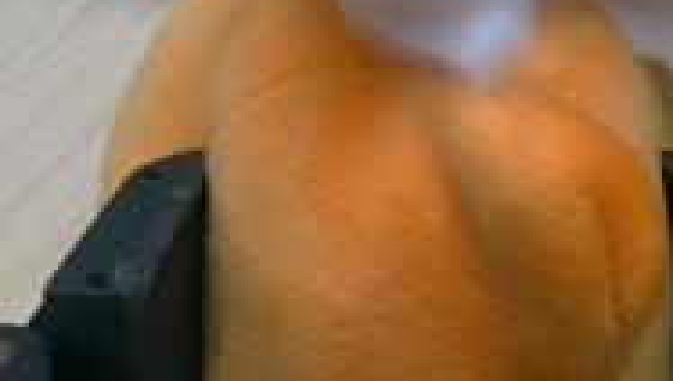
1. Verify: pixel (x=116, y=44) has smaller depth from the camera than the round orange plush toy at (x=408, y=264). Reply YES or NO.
NO.
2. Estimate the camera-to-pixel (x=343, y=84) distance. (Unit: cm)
8.0
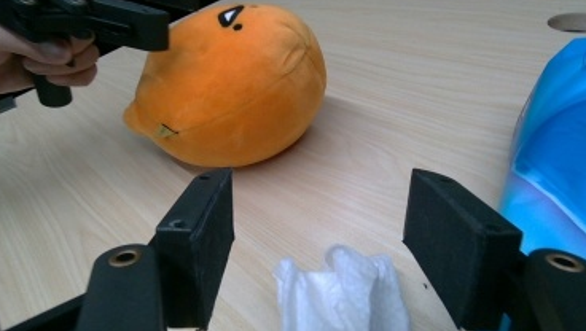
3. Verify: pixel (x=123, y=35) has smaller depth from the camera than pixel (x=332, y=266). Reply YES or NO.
NO.
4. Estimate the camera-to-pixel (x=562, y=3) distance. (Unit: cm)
38.0
